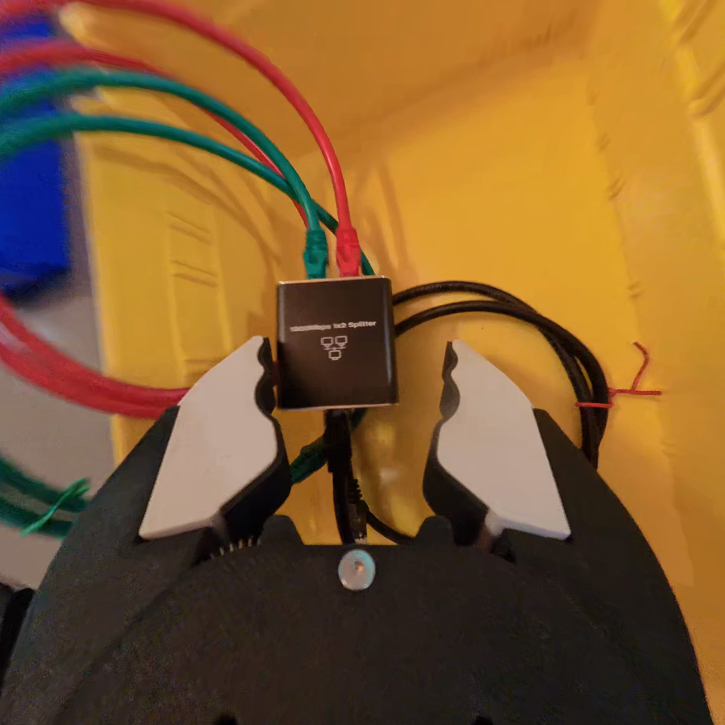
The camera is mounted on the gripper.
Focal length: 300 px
Input: Find the distance between the yellow bin at column 510, row 196 and the small black switch box at column 335, row 345. In inches, please.
Output: Estimated: 4.7 inches.
Input: Measure the straight-line distance from the point at column 667, row 549 to the point at column 88, row 512. In inches, please.
Output: About 8.2 inches, straight-line.
Input: how far between the point at column 324, row 219 and the point at column 39, row 254
In inches, please.
Output: Around 11.4 inches.
Input: The small black switch box at column 335, row 345 closer than the yellow bin at column 510, row 196?
Output: yep
Input: From the camera's viewpoint, is the point at column 39, row 254 closer in than the point at column 516, row 334?
Output: nope
Input: Does the gap between the lens and the point at column 520, row 252 exceed 10 inches?
Output: nope
Input: nearer the camera? the point at column 88, row 512 or the point at column 667, row 549
Output: That's the point at column 88, row 512.
Input: If you measured straight from the point at column 116, row 278 to the point at column 516, row 334 with a ruler, what would you get in inches?
Output: They're about 7.1 inches apart.
